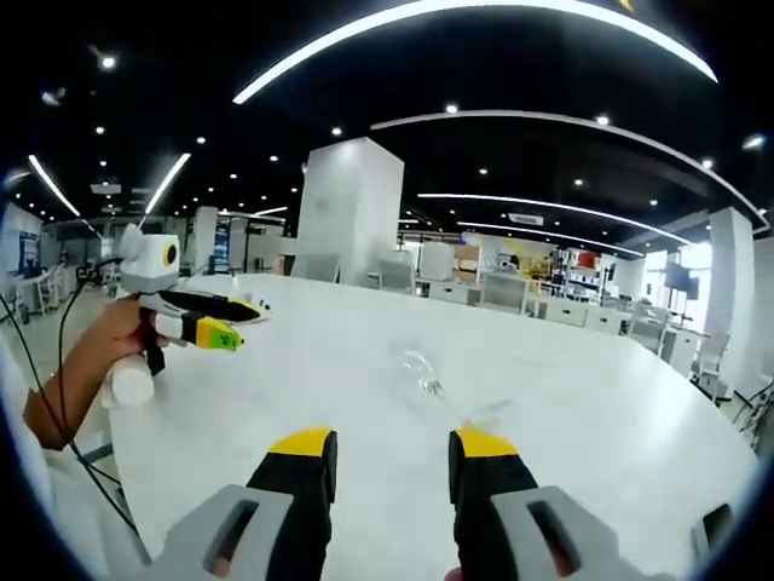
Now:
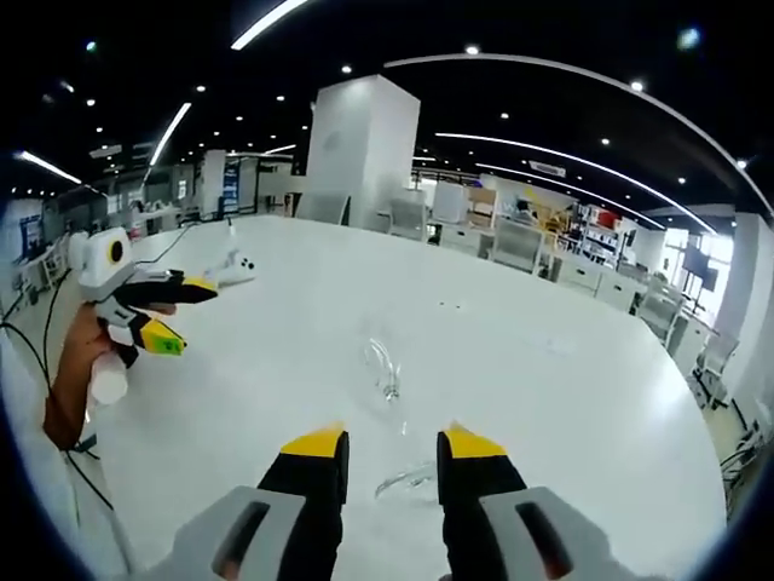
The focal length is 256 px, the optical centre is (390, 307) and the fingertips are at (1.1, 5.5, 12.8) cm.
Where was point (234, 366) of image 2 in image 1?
[255, 385]
